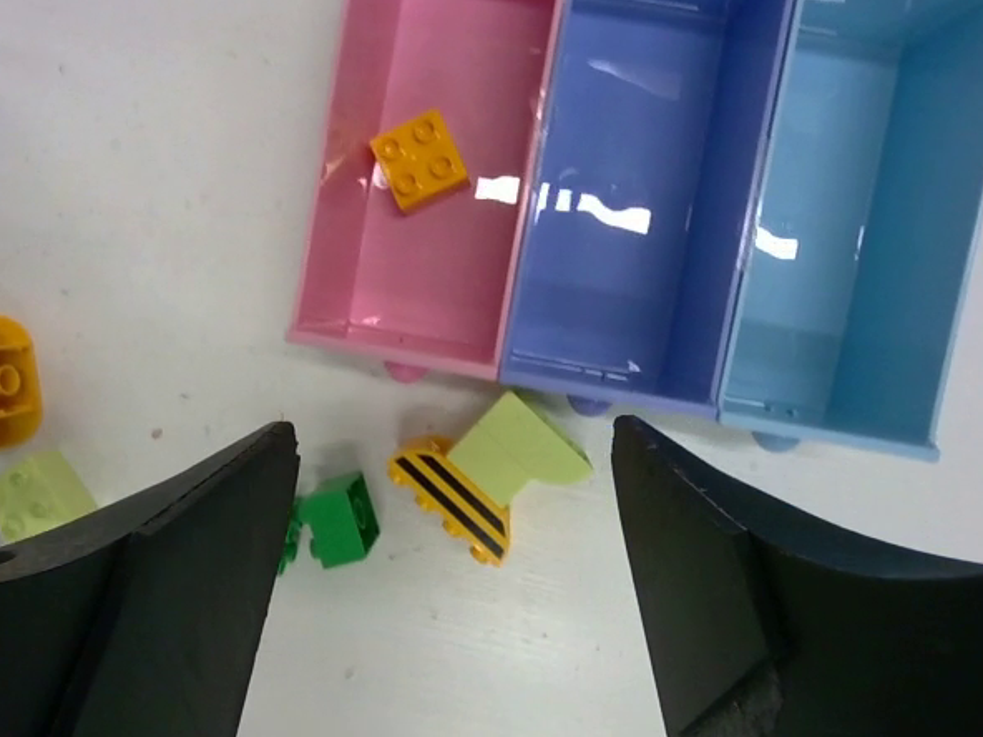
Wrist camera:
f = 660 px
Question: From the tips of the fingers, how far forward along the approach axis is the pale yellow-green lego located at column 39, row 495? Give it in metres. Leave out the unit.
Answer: 0.056

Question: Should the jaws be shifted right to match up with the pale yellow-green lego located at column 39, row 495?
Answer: no

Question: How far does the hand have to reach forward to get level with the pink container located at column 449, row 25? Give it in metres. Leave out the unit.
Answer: 0.211

